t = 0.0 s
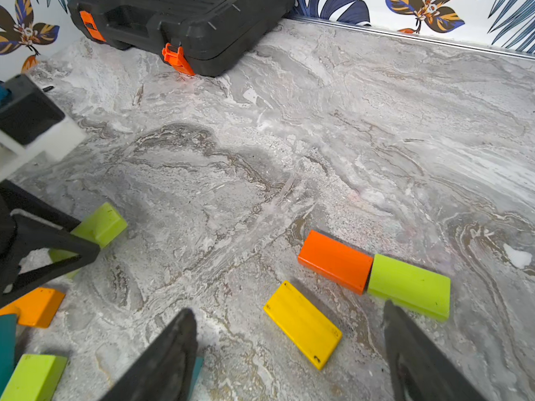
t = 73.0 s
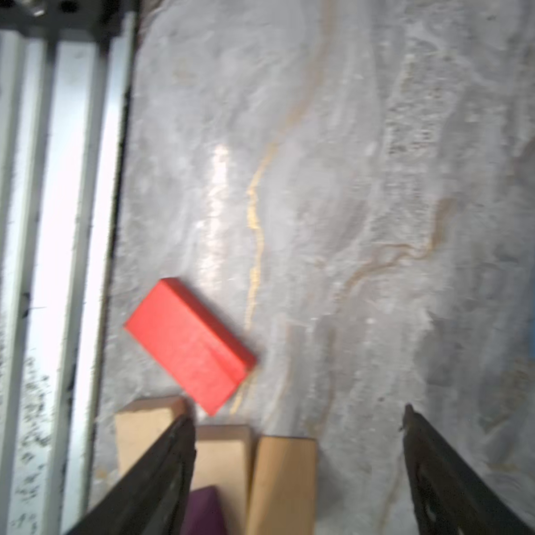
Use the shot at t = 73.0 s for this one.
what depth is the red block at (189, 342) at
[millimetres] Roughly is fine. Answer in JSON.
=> {"value_mm": 140}
